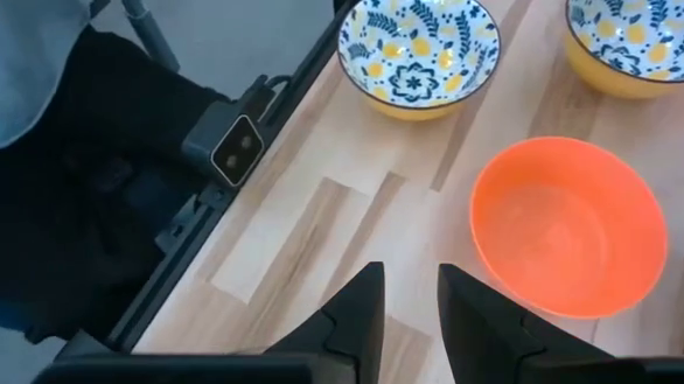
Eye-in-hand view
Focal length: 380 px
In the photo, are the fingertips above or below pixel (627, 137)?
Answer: below
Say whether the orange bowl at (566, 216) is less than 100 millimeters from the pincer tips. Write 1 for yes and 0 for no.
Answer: 0
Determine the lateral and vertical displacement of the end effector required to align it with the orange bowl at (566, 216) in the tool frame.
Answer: 130 millimeters right, 44 millimeters down
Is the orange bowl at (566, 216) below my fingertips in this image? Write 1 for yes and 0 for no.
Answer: 0
